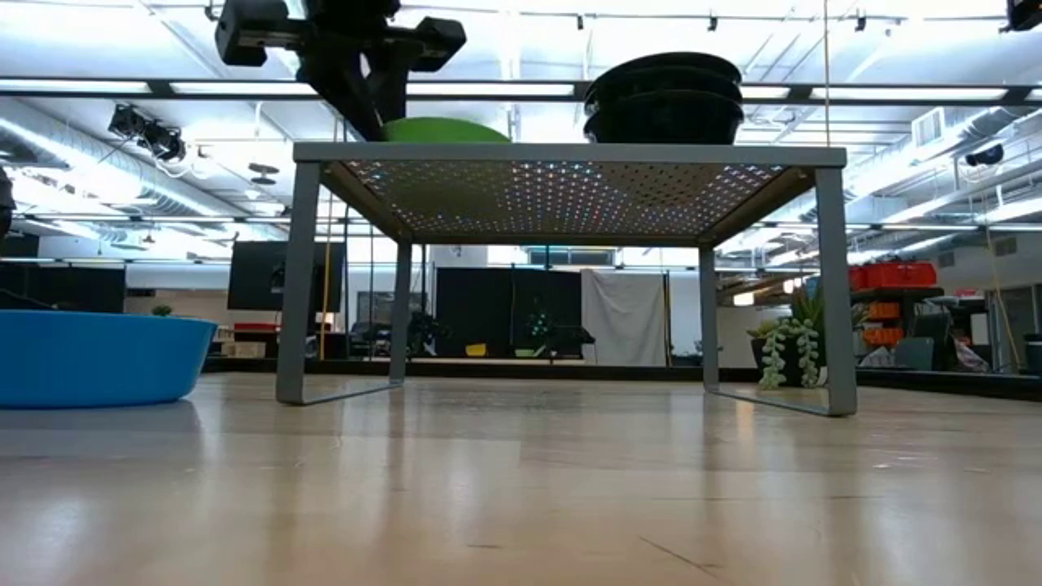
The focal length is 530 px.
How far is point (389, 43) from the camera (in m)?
0.405
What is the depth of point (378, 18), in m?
0.405
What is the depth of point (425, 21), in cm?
42.3
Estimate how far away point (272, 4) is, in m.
0.334
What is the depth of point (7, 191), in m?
0.410
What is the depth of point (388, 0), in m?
0.392
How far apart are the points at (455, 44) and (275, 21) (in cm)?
15.9
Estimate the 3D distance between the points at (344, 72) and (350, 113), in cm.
3.0
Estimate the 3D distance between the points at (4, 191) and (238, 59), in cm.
22.0
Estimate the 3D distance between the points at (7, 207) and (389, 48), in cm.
31.7
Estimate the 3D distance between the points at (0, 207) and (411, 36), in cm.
33.8
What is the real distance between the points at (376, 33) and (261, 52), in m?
0.087
